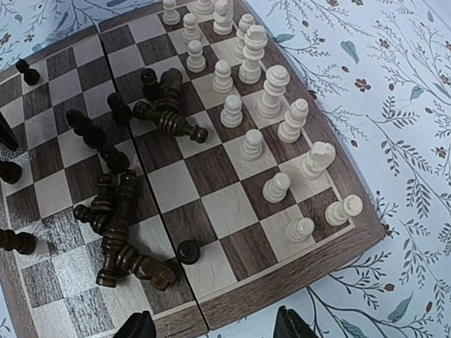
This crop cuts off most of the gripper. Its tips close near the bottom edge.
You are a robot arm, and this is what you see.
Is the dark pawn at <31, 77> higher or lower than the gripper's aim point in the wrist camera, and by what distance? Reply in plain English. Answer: For the arm to point straight at the dark pawn at <31, 77>, its up/down shift in the gripper's own frame is 6.9 centimetres up.
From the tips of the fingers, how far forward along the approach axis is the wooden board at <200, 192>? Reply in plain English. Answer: To be level with the wooden board at <200, 192>, the gripper must still advance 11.4 centimetres.
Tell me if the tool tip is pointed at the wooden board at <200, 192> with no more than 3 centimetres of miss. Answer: yes
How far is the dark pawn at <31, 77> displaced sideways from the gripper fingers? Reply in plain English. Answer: The off-center distance of the dark pawn at <31, 77> from the gripper centerline is 16.3 centimetres to the left.
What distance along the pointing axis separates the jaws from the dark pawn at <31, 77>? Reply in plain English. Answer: Measured along the approach axis, the fingertips are short of the dark pawn at <31, 77> by 18.4 centimetres.
